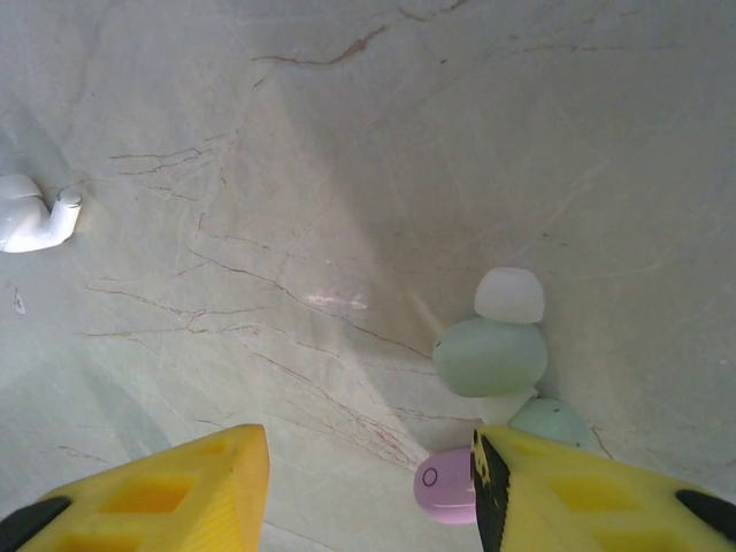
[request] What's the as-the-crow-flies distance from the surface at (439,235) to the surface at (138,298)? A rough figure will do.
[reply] Best guess: 10 cm.
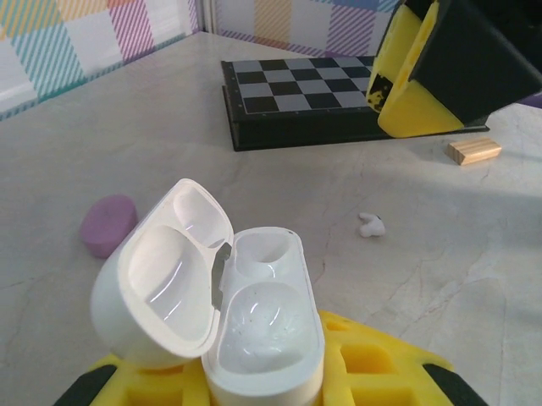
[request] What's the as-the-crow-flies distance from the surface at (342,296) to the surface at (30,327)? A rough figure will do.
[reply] Best guess: 24 cm.
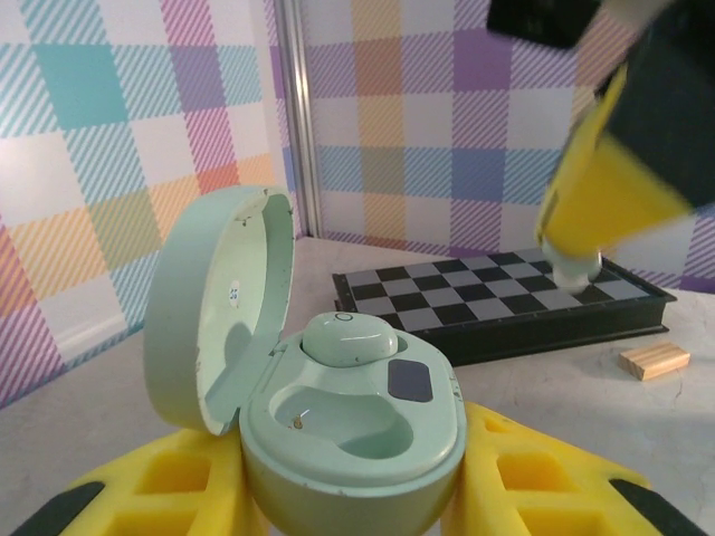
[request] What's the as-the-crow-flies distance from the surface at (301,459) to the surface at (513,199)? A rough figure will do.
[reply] Best guess: 72 cm.
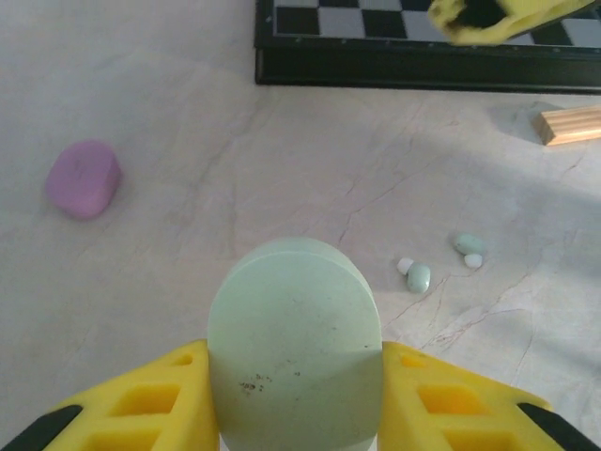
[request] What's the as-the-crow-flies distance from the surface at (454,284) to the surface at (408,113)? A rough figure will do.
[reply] Best guess: 17 cm.
